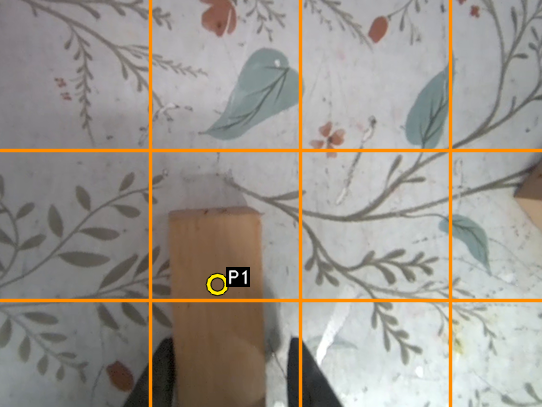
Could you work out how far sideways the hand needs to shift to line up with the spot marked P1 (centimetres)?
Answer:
left by 0.3 cm
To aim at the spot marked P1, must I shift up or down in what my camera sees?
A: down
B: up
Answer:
B: up
